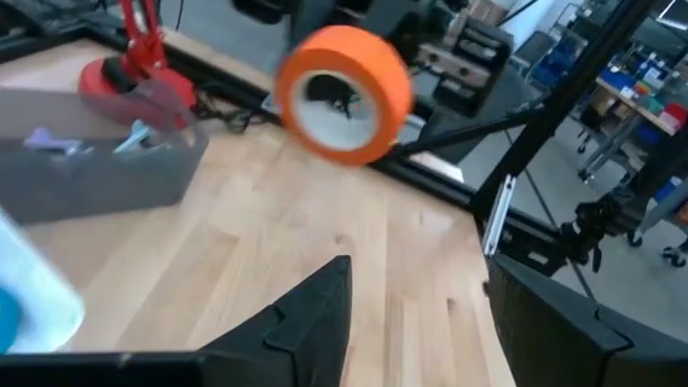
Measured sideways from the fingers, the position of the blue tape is 26.1 centimeters left.
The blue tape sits 26.3 centimeters from the camera.
